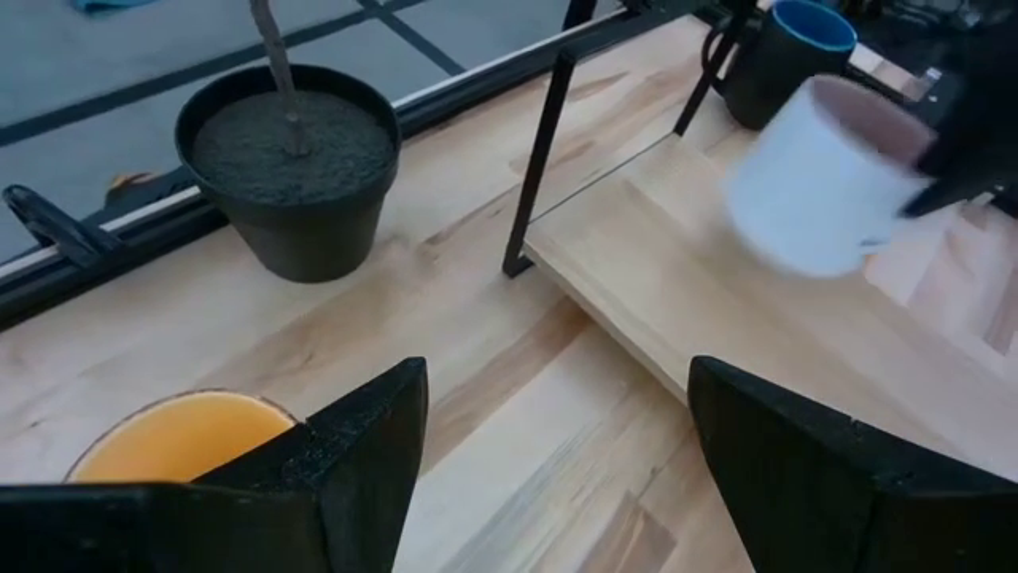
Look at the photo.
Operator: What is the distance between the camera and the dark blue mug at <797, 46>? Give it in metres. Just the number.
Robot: 0.471
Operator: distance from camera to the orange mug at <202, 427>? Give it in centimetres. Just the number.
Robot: 21.3
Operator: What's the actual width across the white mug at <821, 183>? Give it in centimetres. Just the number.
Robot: 9.0
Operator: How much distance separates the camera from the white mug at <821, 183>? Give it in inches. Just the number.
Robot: 10.8
